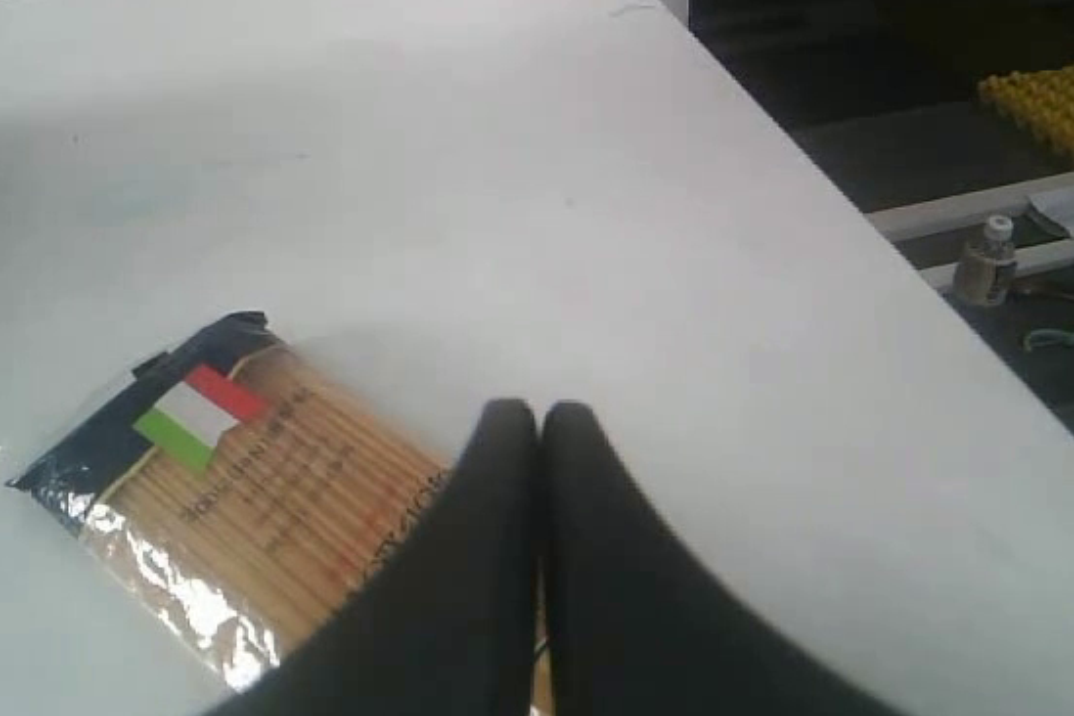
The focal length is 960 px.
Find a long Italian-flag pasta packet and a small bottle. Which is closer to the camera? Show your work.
Long Italian-flag pasta packet: pixel (237, 488), depth ≈ 29.9 cm
Small bottle: pixel (988, 259), depth ≈ 101.8 cm
Compare the depths: 29.9 < 101.8
Closer: long Italian-flag pasta packet
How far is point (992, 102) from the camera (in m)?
1.438
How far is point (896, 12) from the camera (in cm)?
172.0
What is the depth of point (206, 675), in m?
0.279
